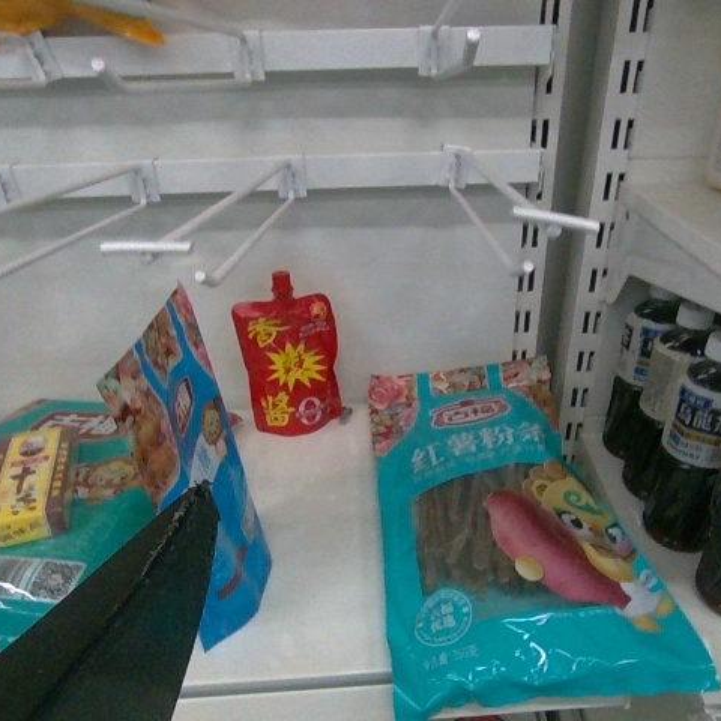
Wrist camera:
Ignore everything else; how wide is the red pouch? approx. 9.5 cm
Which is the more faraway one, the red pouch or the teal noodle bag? the red pouch
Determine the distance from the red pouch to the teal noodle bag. approx. 28.7 cm
